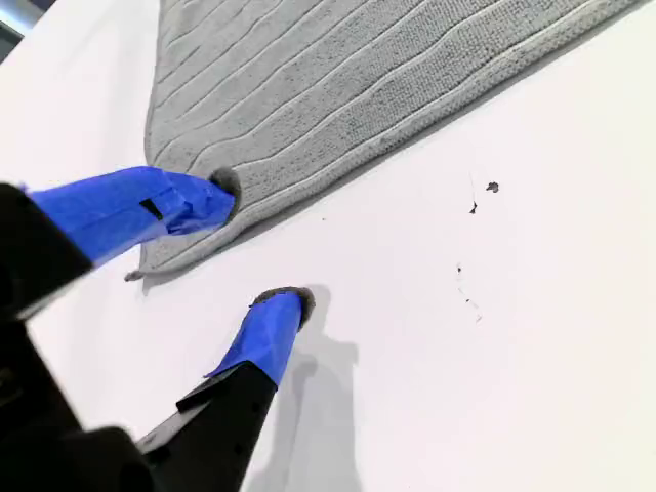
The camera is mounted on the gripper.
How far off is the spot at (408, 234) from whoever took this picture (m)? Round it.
Approximately 0.14m.
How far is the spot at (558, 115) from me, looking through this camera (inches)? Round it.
Close to 5in.
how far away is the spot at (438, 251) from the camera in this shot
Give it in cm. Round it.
Estimated at 13cm.
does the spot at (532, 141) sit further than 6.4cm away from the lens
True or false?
true
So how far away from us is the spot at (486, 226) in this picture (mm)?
124mm, roughly.
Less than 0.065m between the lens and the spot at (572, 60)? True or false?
false
